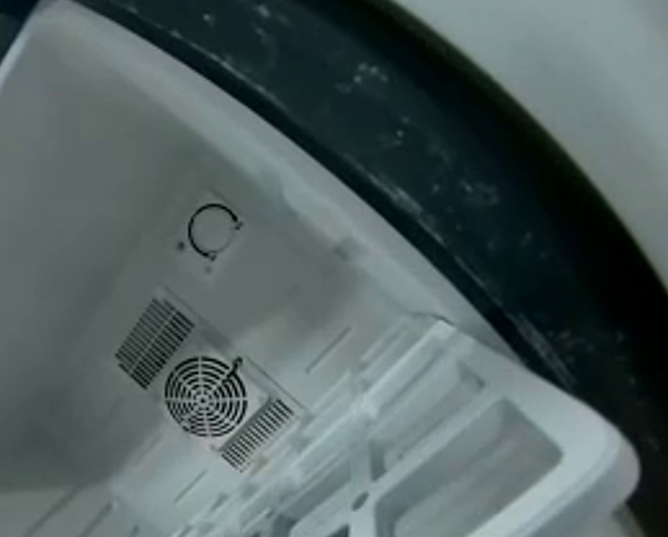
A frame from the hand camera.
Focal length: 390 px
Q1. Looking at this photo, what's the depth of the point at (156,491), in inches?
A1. about 13.3 inches

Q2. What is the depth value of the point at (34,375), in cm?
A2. about 28.1 centimetres

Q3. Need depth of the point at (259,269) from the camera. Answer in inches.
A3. about 13.2 inches

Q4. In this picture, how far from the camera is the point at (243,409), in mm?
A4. about 332 millimetres

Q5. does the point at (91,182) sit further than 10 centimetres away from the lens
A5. yes

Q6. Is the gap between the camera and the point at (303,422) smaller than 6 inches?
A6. no

